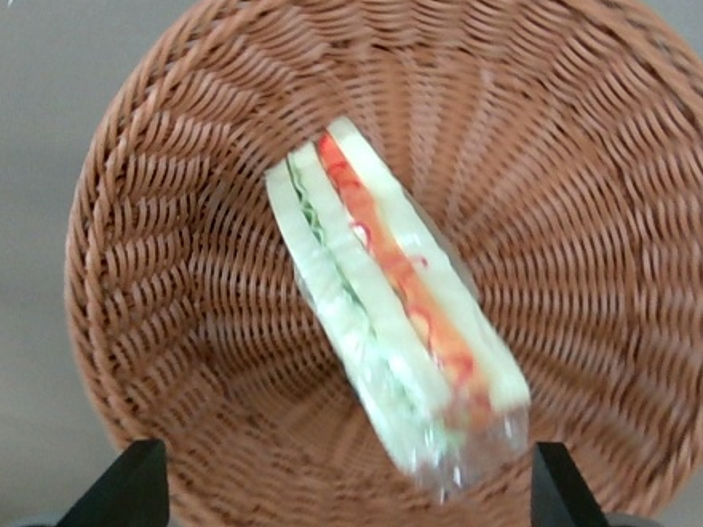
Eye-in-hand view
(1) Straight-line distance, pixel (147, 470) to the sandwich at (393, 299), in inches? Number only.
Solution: 3.8
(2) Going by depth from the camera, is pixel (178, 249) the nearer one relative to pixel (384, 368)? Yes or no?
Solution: no
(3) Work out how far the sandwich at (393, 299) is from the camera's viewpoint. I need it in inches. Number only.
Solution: 8.3
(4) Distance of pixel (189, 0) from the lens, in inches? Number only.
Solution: 11.3
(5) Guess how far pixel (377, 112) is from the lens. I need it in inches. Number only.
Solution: 11.1
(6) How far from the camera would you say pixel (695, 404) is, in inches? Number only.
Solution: 10.3
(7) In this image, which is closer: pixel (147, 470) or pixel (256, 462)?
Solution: pixel (147, 470)
